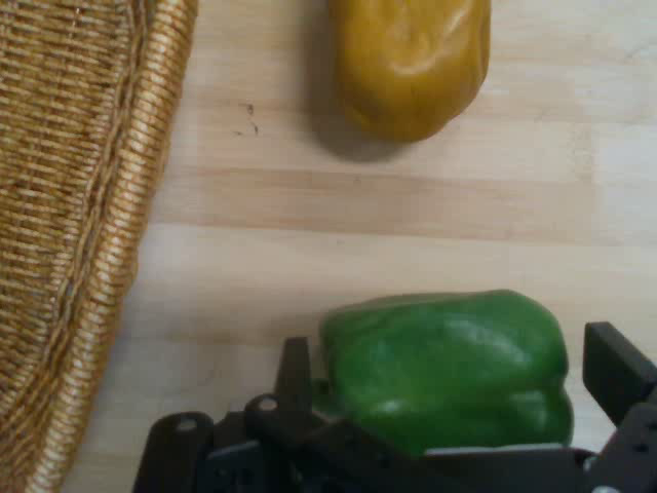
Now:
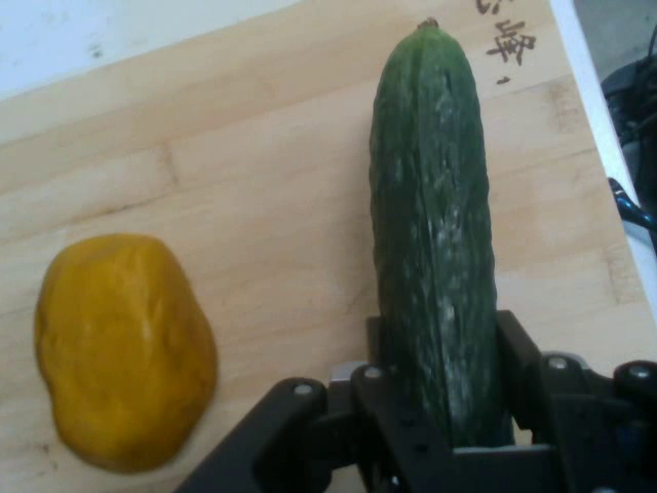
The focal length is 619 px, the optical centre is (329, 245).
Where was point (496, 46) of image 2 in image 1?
out of view
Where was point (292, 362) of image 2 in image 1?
[546, 94]
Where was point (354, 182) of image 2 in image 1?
out of view
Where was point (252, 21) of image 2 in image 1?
out of view
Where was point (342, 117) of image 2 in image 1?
out of view
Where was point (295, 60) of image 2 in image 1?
out of view
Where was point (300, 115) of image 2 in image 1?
out of view
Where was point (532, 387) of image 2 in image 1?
on the gripper
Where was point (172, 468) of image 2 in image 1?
[385, 167]
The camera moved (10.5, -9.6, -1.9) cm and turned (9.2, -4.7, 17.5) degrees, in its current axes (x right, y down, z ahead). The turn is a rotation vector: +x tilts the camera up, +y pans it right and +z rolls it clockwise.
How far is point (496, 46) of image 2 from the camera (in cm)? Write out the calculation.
Match in image 1: out of view, so can't triangulate
Estimated depth: about 26.8 cm
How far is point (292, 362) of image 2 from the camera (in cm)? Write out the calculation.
Match in image 1: (546, 94)
Lens distortion: small
With the camera's turn undone = (546, 94) rotated by (-9.2, 4.7, -17.5) degrees = (555, 127)
Disparity in x = 555 - 292 = 263 px
Pixels from centre = 555 - 329 = 226 px
Depth = (focal length * move right - pixels from centre * move ahead) / disparity = (619 * 10.5 - 226 * (-1.9)) / 263 = (6499.5 - (-429.4)) / 263 = 6928.9 / 263 = 26.3 cm
